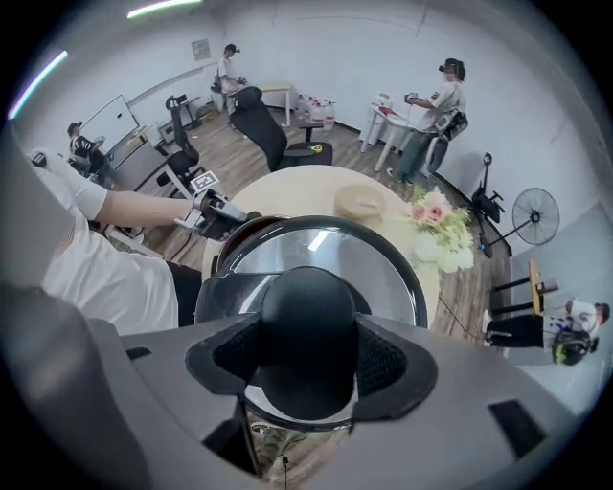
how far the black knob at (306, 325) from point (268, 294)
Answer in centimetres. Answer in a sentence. The black knob at (306, 325) and point (268, 294) are 3.4 centimetres apart.
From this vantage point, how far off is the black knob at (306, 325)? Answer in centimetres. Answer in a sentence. The camera is separated from the black knob at (306, 325) by 8.6 centimetres.
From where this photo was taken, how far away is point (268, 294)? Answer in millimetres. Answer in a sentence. In camera coordinates, point (268, 294) has a depth of 95 millimetres.
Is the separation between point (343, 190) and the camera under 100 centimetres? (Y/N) Y
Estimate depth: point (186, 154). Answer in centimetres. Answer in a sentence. Along the camera's viewing axis, point (186, 154) is 115.2 centimetres out.
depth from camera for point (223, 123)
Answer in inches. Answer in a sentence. The camera is separated from point (223, 123) by 95.4 inches.
